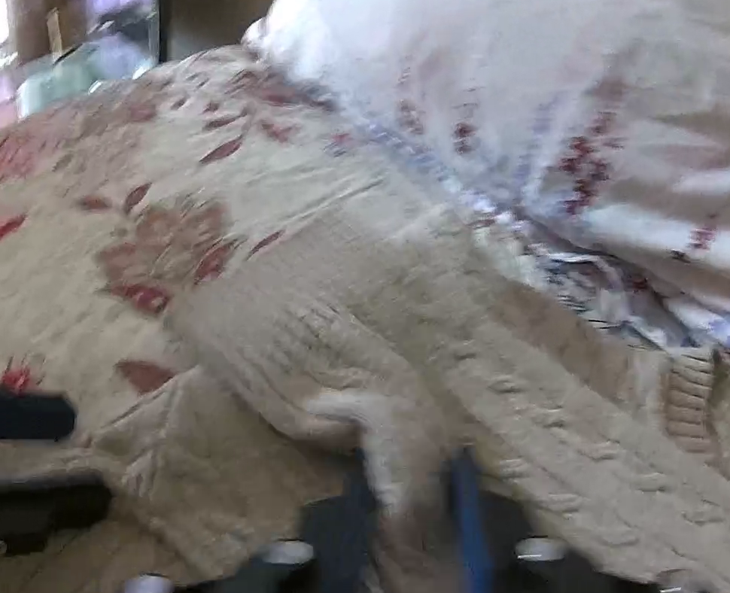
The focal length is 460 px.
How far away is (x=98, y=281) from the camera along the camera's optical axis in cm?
18.0

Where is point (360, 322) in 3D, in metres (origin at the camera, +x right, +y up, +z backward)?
(-0.001, -0.008, -0.150)

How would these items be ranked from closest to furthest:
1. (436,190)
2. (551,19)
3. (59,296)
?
(551,19) → (59,296) → (436,190)

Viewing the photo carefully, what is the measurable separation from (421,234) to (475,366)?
6.4 centimetres

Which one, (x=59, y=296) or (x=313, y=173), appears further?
(x=313, y=173)

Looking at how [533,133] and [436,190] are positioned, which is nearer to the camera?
[533,133]

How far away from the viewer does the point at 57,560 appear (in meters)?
0.096

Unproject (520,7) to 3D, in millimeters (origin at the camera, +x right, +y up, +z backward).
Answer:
(59, 121, -155)

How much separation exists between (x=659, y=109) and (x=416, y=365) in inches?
5.10

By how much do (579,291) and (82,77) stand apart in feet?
6.738

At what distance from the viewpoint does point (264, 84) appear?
1.097 feet

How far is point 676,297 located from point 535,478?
4.51 inches

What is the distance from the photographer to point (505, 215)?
23.4 centimetres

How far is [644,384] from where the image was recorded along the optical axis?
160 millimetres

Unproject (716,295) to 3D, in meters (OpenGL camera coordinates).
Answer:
(0.140, 0.004, -0.147)

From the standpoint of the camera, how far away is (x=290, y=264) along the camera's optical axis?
0.552 feet

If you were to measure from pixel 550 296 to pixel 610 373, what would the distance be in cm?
4.2

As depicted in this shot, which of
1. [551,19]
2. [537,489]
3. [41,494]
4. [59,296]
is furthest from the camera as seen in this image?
[59,296]

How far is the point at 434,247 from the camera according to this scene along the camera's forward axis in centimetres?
18.1

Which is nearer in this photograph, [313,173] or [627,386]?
[627,386]

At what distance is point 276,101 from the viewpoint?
1.025 ft

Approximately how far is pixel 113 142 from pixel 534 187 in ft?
0.856

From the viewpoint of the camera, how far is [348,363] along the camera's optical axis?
0.138m
